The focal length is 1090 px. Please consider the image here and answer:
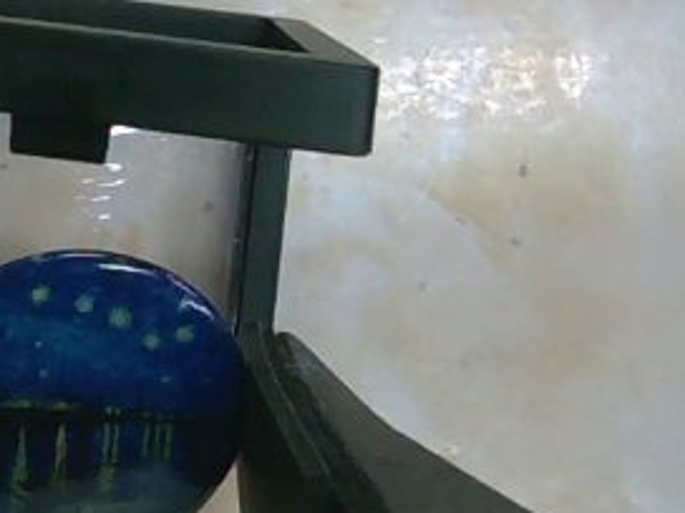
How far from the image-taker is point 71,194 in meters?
0.188

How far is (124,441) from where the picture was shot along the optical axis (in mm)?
129

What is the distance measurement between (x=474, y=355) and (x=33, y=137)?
107 millimetres

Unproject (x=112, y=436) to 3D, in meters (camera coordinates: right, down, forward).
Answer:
(-0.028, 0.022, 0.128)

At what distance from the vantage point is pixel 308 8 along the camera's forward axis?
201 mm

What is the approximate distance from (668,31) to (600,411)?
0.230 feet

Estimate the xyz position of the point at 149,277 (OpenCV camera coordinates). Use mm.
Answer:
(-22, 2, 125)

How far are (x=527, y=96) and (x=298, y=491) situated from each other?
119mm

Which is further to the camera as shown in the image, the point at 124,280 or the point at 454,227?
the point at 454,227

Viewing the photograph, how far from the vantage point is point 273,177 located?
0.619ft

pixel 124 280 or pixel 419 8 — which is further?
pixel 419 8

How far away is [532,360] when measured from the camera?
0.203m

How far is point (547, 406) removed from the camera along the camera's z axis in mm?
203

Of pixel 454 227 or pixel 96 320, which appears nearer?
pixel 96 320

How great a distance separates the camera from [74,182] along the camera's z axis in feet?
0.616

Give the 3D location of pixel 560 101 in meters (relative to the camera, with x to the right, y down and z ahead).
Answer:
(0.038, -0.028, 0.209)

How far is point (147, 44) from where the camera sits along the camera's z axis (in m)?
0.117

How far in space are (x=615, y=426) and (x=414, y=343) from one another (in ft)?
0.123

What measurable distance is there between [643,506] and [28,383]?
12.2 centimetres

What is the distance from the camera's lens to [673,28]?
0.705ft

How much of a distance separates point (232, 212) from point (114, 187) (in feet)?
0.070
